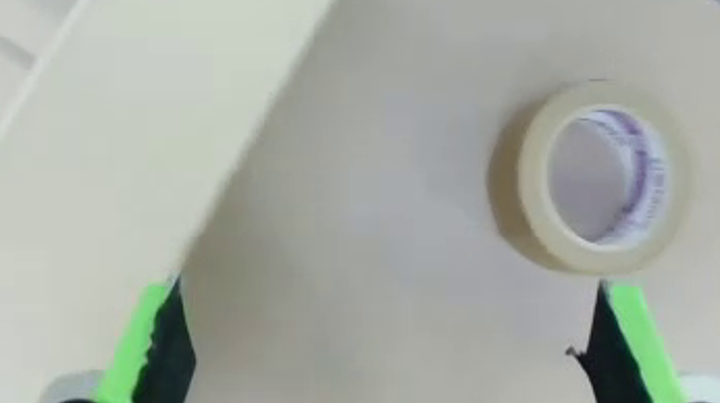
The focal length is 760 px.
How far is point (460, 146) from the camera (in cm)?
42.8
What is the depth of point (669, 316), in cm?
41.4
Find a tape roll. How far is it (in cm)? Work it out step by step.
Position in the image: (589, 169)
Endpoints: (589, 84), (589, 273)
Size in pixels = 273 - 84 = 189 px
Physical size ≈ 10.3 cm
Depth = focal length * physical size / size in pixels = 760 * 10.3 / 189 = 41.4 cm
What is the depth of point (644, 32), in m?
0.443
